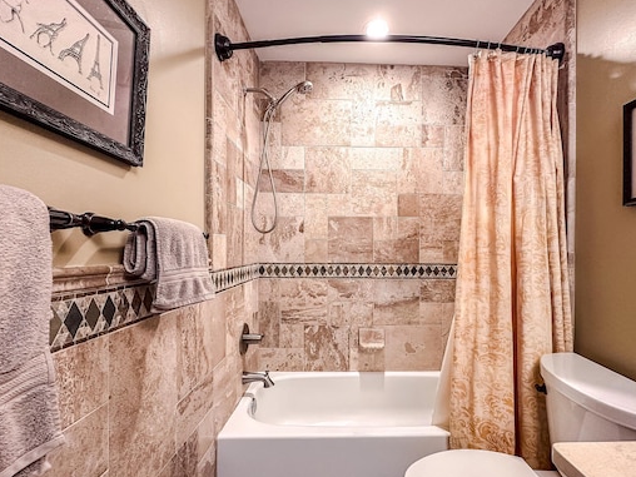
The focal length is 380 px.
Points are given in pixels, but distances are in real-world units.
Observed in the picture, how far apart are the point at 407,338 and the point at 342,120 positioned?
58.5 inches

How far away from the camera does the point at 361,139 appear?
8.13ft

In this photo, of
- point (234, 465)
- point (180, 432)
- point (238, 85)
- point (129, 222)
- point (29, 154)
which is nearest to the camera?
point (29, 154)

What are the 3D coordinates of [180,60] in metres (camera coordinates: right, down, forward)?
(-0.48, -0.62, 1.40)

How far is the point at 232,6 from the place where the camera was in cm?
197

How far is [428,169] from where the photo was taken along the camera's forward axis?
245cm

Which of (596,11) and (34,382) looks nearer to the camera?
(34,382)

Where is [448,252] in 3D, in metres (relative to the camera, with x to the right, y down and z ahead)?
(0.87, 0.09, 2.44)

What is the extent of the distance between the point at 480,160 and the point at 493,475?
3.98 ft

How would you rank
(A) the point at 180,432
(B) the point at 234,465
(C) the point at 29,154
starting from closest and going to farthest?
(C) the point at 29,154 < (A) the point at 180,432 < (B) the point at 234,465

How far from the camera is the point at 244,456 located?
166 centimetres

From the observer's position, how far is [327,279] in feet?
8.16

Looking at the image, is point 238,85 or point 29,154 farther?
point 238,85

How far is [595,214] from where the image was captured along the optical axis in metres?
1.42

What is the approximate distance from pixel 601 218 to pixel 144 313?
162cm

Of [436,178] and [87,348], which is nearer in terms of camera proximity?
[87,348]

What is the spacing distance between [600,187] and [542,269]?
38 cm

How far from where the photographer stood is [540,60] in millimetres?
1597

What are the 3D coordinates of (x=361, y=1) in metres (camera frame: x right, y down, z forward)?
(0.23, -1.19, 1.94)

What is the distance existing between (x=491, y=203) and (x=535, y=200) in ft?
0.56

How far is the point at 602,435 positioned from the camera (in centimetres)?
105

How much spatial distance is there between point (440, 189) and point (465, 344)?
1.17 meters

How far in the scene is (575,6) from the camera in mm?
1585
